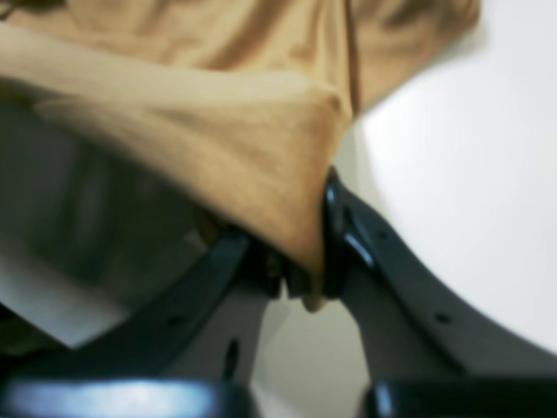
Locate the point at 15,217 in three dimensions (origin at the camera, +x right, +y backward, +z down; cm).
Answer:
(-16.1, -21.2, 0.6)

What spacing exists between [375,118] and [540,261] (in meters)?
0.134

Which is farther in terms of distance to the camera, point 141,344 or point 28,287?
point 28,287

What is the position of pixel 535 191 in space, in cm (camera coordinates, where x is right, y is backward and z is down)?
(15.5, -17.6, -1.1)

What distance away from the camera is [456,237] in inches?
7.34

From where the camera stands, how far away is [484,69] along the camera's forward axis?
0.197 meters

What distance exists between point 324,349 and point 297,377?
2.4 cm

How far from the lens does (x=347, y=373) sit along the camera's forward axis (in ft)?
0.620

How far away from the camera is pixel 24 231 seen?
0.212m

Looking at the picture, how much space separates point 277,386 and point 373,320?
15.2cm

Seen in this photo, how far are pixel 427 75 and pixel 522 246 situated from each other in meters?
0.126

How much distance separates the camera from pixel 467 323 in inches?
2.07

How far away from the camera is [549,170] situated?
17.5cm

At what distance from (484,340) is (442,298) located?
1.1 centimetres

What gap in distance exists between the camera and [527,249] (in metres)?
0.173

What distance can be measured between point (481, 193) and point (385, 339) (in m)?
0.160

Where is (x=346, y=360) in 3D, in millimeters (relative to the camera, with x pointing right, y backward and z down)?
(42, -190, 92)

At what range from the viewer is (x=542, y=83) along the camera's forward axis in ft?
0.604

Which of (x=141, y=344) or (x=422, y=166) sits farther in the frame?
(x=422, y=166)

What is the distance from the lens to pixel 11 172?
0.211 meters

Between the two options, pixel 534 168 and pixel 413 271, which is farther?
pixel 534 168
